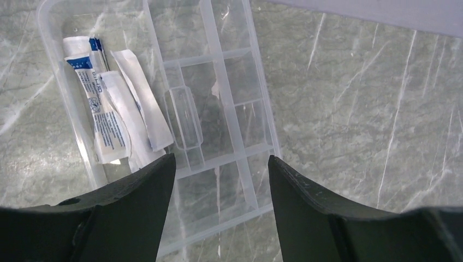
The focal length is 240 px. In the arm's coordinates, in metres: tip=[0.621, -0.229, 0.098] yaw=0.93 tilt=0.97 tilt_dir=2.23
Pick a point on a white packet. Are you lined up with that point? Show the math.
White packet: pixel (159, 135)
Where the gripper would land if lowered straight down: (195, 153)
Gap right in the image ≈ -0.033 m
Gap up in the image ≈ 0.015 m
Image right, in the arm's axes = (cos(yaw), sin(yaw)) = (cos(0.93), sin(0.93)) = (0.598, 0.802)
Image up, in the arm's axes = (-sin(yaw), cos(yaw)) = (-0.802, 0.598)
Move = gap right × image right + gap up × image up = -0.033 × (0.598, 0.802) + 0.015 × (-0.802, 0.598) = (-0.032, -0.017) m
New position = tip + move = (0.621, -0.229) + (-0.032, -0.017) = (0.589, -0.246) m
Length of the move = √((-0.032)² + (-0.017)²) = 0.036 m
Lined up (within 0.02 m)? 0.036 ≥ 0.02, so no
